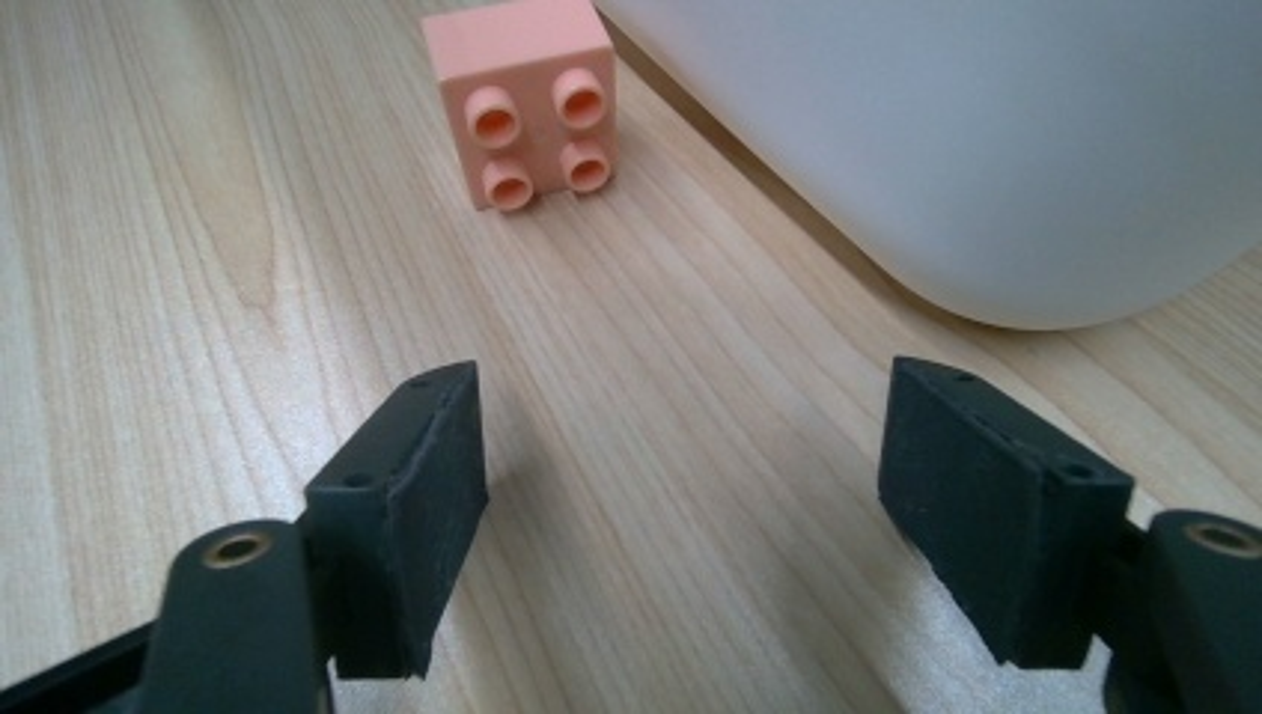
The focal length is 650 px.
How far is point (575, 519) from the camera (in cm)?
10.4
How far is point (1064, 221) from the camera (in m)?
0.089
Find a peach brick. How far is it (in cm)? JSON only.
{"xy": [525, 99], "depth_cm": 11.9}
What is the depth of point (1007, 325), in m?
0.111
